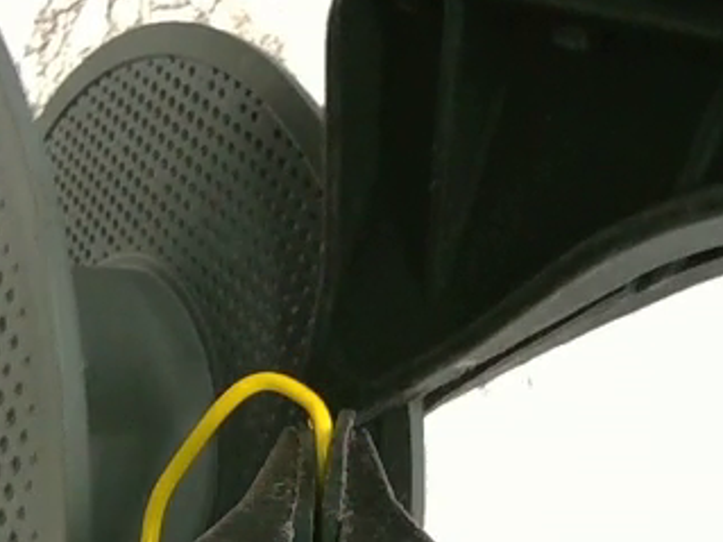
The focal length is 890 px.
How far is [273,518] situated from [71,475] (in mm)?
28

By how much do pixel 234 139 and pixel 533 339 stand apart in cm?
8.1

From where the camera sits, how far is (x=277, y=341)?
0.533 feet

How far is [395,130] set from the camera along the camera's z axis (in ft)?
0.478

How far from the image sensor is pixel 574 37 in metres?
0.119

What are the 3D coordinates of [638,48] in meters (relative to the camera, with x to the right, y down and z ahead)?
(0.035, -0.028, 0.113)

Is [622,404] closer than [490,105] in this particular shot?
No

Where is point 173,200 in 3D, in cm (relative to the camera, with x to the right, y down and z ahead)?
(-4.2, -1.5, 19.9)

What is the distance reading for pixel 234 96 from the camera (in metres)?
0.193

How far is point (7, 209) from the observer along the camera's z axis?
0.128m

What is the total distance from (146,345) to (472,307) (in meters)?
0.063

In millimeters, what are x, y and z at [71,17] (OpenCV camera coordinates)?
(-128, -111, 400)

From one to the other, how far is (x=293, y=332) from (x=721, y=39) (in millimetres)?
89

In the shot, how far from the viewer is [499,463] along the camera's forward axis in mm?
468

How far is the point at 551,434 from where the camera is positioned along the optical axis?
0.509 metres

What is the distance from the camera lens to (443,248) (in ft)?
0.452

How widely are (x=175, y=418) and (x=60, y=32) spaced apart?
283mm

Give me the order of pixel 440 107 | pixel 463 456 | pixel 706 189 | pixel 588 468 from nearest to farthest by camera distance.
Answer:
pixel 706 189 → pixel 440 107 → pixel 463 456 → pixel 588 468

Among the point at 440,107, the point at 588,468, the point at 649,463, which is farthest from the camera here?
the point at 649,463

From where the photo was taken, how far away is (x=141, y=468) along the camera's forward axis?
15.4cm

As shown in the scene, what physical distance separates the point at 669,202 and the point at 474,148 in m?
0.036

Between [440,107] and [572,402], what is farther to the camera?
[572,402]

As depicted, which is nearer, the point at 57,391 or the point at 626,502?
the point at 57,391
